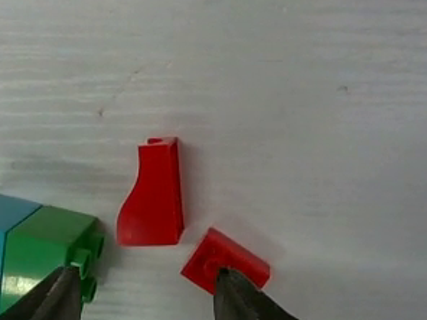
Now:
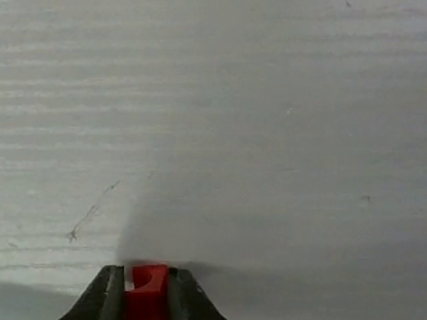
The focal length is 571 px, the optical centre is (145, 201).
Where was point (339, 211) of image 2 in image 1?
[323, 95]
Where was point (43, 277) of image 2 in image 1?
[72, 150]
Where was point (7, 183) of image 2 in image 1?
[49, 66]
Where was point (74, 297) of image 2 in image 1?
[96, 169]
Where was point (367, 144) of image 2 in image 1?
[347, 38]
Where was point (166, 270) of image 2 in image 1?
[176, 143]
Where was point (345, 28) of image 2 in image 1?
out of view
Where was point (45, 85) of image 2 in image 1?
out of view
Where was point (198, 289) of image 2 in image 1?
on the gripper
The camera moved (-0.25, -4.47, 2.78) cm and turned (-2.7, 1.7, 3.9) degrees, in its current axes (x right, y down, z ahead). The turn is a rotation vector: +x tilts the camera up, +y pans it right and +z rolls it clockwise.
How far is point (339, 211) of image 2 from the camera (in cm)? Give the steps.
Same point in image 1: (323, 95)
Lens distortion: small
Without the rotation = (323, 95) rotated by (2.7, -1.7, -3.9) degrees = (298, 57)
Disparity in y = 57 - 211 = -154 px
Pixels from centre = 57 - 201 = -144 px
Depth = (focal length · move down - pixels from centre · move ahead) / disparity = (571 · (-4.47) - (-144) · 2.78) / (-154) = (-2552.37 - (-400.32)) / (-154) = -2152.05 / (-154) = 14.0 cm
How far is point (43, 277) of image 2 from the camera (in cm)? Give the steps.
Same point in image 1: (72, 150)
Lens distortion: small
Without the rotation = (72, 150) rotated by (2.7, -1.7, -3.9) degrees = (50, 128)
Disparity in y = 128 - 277 = -149 px
Pixels from centre = 128 - 201 = -73 px
Depth = (focal length · move down - pixels from centre · move ahead) / disparity = (571 · (-4.47) - (-73) · 2.78) / (-149) = (-2552.37 - (-202.94)) / (-149) = -2349.43 / (-149) = 15.8 cm
